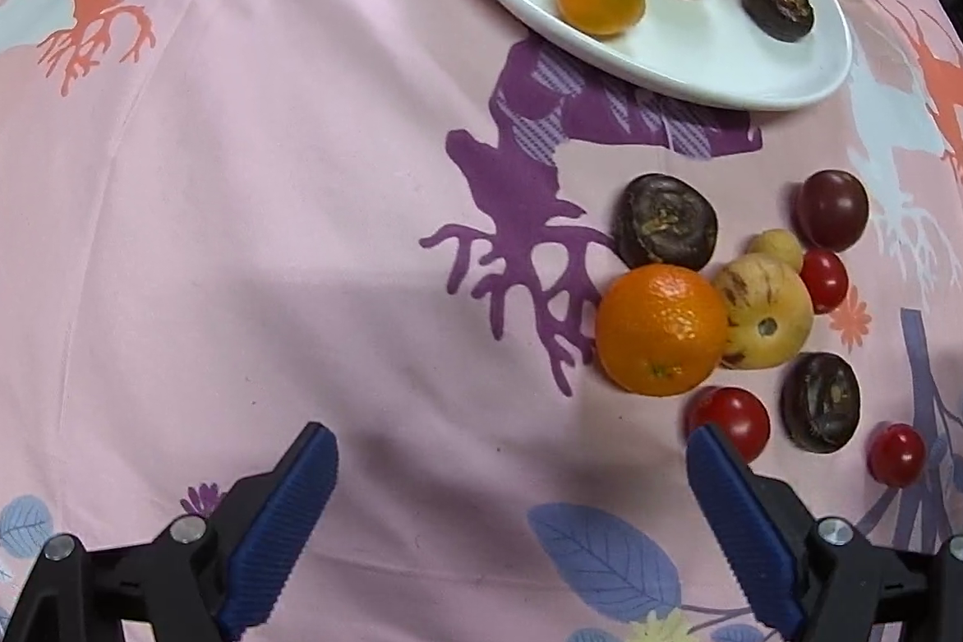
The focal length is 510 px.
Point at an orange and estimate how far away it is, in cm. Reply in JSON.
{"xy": [663, 322], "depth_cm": 15.5}
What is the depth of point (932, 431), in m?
0.206
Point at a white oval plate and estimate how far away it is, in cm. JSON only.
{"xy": [699, 48], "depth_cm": 24.0}
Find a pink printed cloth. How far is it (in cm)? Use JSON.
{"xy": [243, 174], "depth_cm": 18.4}
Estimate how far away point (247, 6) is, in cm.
20.7
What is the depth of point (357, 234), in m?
0.186
